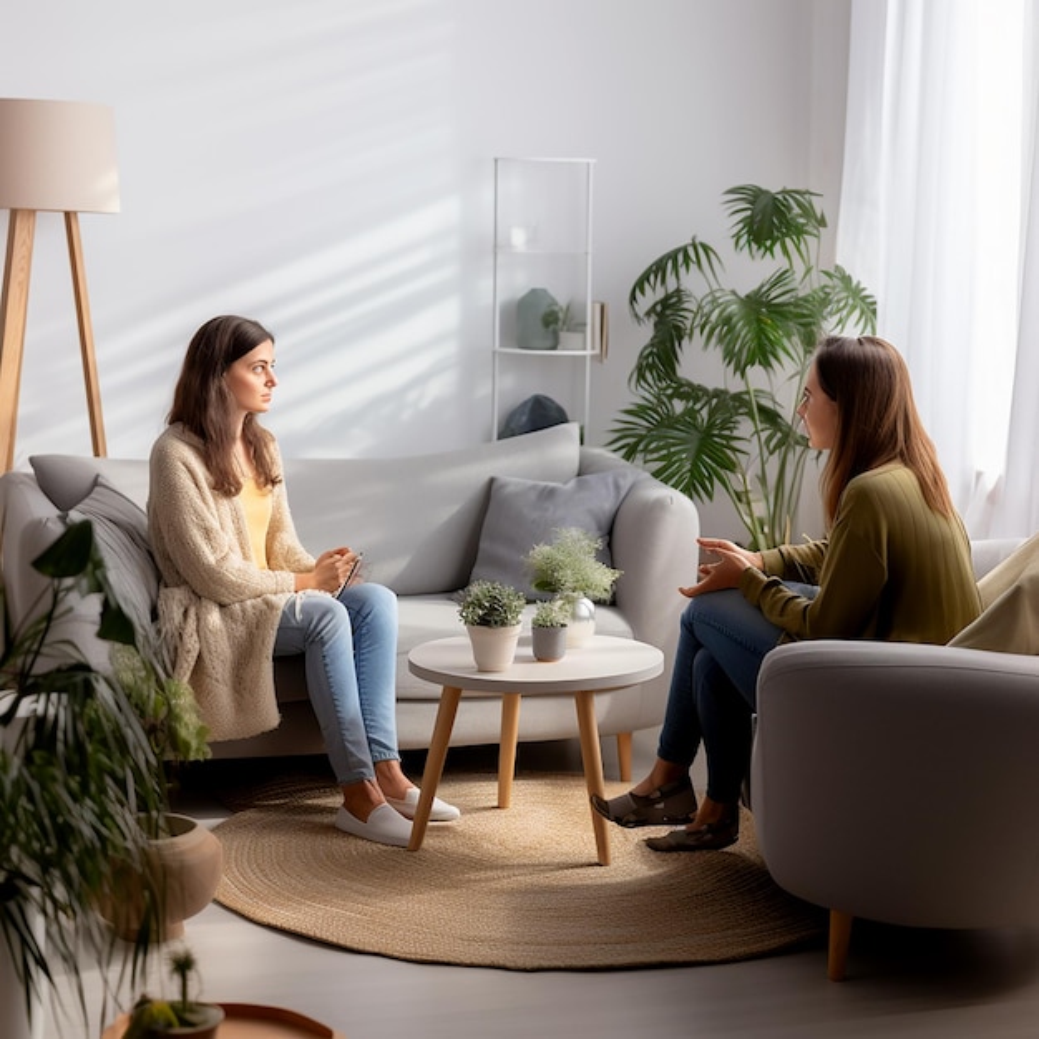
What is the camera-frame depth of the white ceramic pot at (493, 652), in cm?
330.3
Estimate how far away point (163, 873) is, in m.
2.795
